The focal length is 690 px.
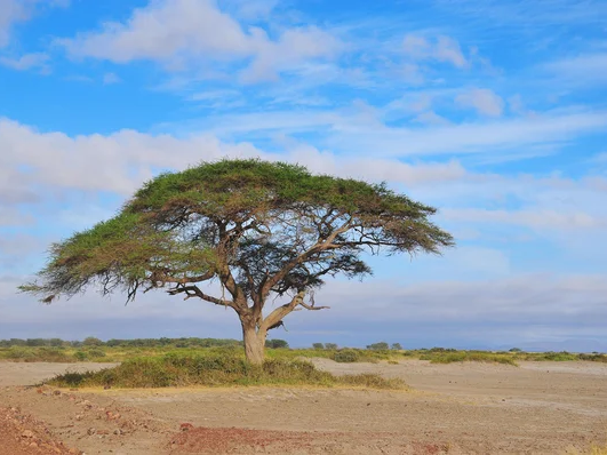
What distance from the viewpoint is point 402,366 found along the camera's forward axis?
44162 millimetres

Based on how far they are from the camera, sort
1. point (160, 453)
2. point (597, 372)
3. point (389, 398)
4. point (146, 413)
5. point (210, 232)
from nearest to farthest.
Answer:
1. point (160, 453)
2. point (146, 413)
3. point (389, 398)
4. point (210, 232)
5. point (597, 372)

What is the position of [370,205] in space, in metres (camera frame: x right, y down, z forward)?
(2.48, -0.82, 25.55)

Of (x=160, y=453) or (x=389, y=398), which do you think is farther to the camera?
(x=389, y=398)

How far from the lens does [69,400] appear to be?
53.6 feet

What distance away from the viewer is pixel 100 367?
3680 centimetres

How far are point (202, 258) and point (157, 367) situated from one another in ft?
12.8

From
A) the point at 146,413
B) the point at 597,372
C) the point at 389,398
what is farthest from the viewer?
the point at 597,372

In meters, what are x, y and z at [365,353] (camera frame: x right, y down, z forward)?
(4.99, 10.20, 56.13)

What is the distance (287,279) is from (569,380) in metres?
18.6

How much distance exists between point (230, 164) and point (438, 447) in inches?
602

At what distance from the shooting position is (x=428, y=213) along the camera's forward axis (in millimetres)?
26863

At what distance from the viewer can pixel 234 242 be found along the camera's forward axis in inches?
990

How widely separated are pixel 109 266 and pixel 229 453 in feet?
40.1

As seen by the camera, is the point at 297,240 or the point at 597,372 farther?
the point at 597,372

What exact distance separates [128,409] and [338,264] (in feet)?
45.1

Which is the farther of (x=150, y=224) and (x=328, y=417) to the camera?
(x=150, y=224)

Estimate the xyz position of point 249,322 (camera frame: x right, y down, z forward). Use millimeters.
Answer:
(-2001, 3554, 25873)

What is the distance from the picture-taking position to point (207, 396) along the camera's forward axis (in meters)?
20.4

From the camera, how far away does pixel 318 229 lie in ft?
85.1

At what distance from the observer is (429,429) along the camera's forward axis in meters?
15.9

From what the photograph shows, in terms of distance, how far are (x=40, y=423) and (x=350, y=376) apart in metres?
14.0

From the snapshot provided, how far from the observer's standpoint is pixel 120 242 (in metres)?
22.8
